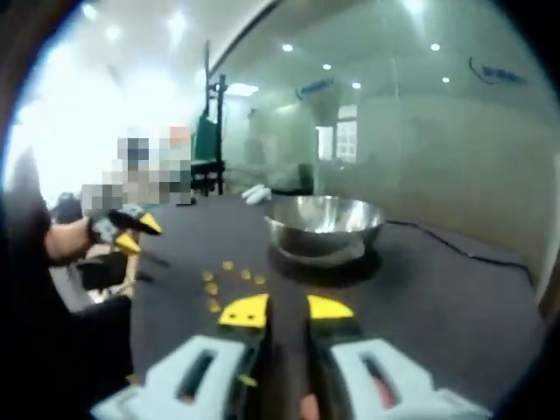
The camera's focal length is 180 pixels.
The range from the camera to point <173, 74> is 1.90m.
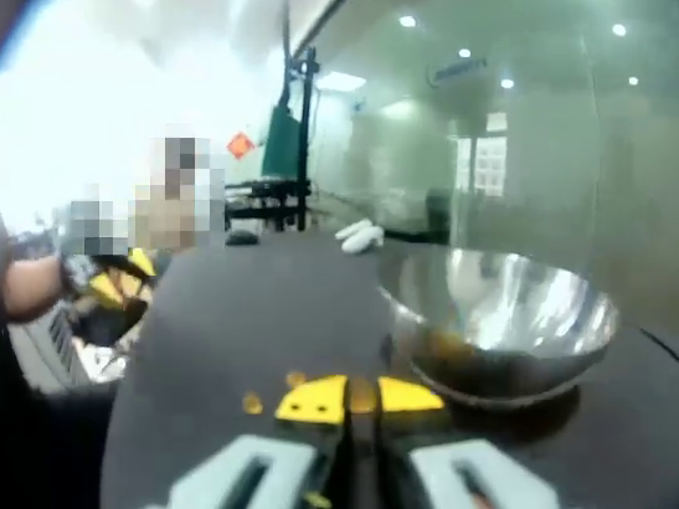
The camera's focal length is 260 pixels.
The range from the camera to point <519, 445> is 0.11m.
